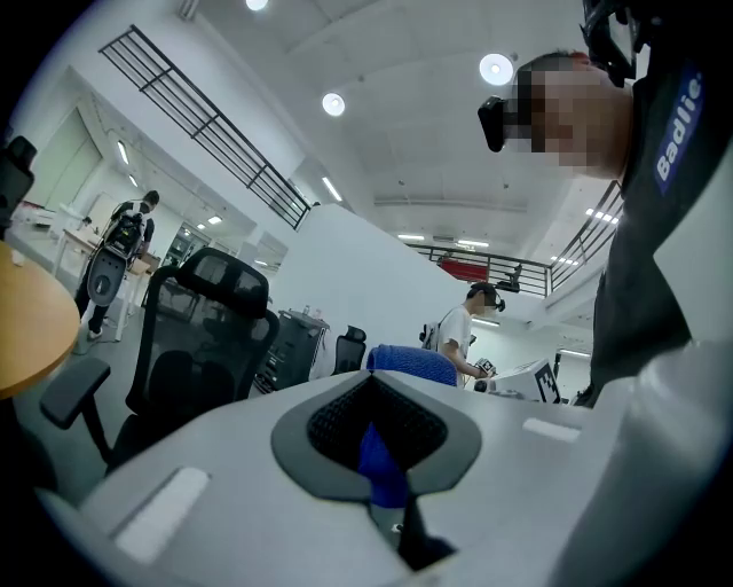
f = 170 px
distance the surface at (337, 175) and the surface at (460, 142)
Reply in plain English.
approx 3.62 m

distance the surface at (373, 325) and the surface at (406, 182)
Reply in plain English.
approx 5.04 m

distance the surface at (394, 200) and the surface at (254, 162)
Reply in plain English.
approx 4.75 m

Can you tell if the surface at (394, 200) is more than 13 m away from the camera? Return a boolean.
False

